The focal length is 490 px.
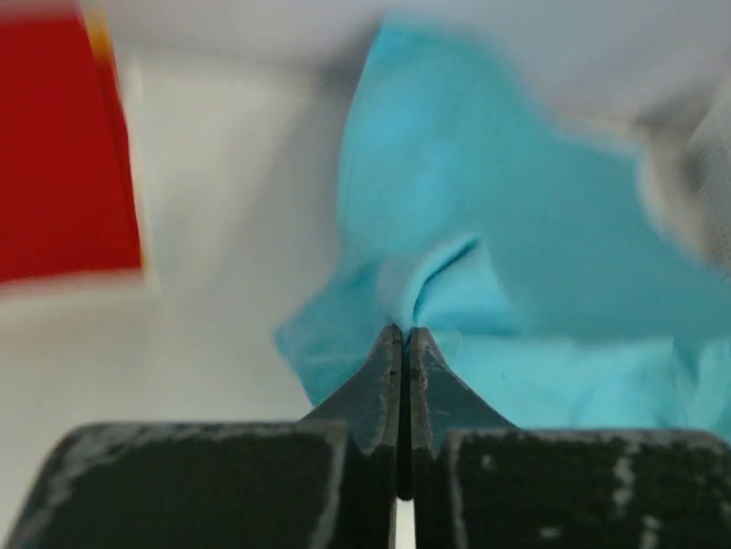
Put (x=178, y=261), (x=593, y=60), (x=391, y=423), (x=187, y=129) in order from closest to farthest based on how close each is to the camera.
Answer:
1. (x=391, y=423)
2. (x=178, y=261)
3. (x=187, y=129)
4. (x=593, y=60)

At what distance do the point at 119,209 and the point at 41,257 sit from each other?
2.37 inches

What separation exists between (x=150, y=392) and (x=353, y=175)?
9.50 inches

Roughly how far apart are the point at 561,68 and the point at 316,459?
0.658 meters

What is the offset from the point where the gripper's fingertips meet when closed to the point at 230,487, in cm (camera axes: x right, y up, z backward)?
(-2.2, 0.5, 11.5)

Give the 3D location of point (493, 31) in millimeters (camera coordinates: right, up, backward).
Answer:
(141, 266, -524)

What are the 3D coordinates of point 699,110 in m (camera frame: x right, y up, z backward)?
(0.504, 0.248, -0.690)

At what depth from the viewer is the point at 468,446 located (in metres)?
0.034

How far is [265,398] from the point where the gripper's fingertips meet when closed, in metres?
0.302

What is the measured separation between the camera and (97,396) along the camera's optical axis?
39.2 cm

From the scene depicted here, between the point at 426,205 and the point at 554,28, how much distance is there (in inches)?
10.73

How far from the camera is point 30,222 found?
370 millimetres

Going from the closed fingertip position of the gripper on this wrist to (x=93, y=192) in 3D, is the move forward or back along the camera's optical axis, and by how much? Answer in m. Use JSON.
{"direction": "forward", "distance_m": 0.237}

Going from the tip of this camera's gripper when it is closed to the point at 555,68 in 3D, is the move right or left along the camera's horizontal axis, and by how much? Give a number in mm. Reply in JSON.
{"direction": "right", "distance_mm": 221}

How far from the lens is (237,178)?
1.627 ft

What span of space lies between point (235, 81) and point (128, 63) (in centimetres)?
10.2

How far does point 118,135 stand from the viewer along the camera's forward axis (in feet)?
1.324

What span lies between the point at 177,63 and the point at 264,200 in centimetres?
17.9

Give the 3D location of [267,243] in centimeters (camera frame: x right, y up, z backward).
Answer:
(-9.1, 3.0, -47.8)

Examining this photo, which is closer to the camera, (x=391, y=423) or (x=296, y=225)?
(x=391, y=423)

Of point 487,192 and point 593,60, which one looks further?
point 593,60

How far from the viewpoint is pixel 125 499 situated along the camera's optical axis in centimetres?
3.3

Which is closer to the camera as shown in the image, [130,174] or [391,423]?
[391,423]

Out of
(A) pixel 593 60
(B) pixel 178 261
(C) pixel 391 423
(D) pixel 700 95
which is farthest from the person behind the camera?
(D) pixel 700 95

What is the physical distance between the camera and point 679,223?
25.75 inches

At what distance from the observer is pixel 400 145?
466 millimetres

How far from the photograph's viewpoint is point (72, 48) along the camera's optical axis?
40.0 cm
